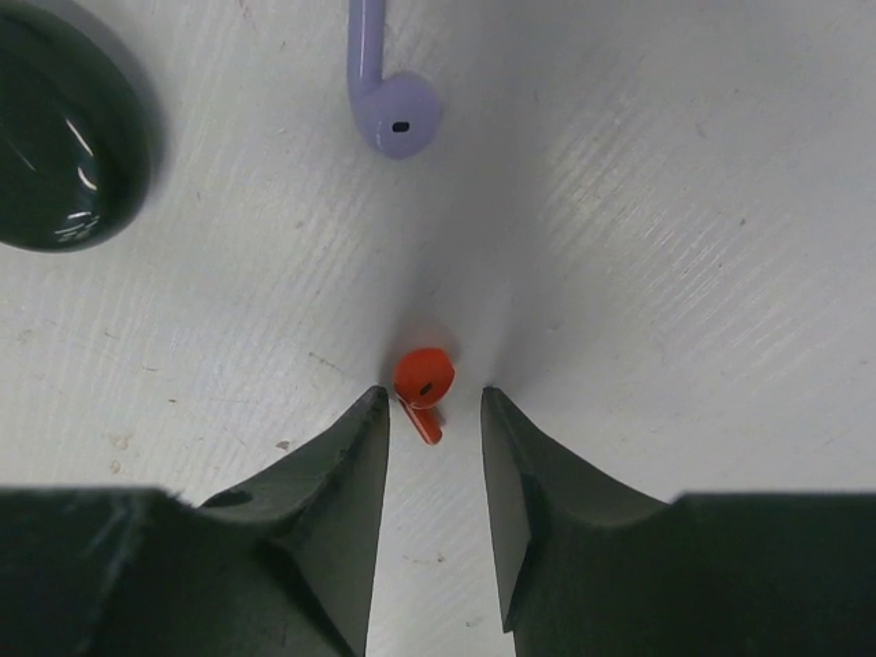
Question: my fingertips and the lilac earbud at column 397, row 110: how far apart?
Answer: 0.08 metres.

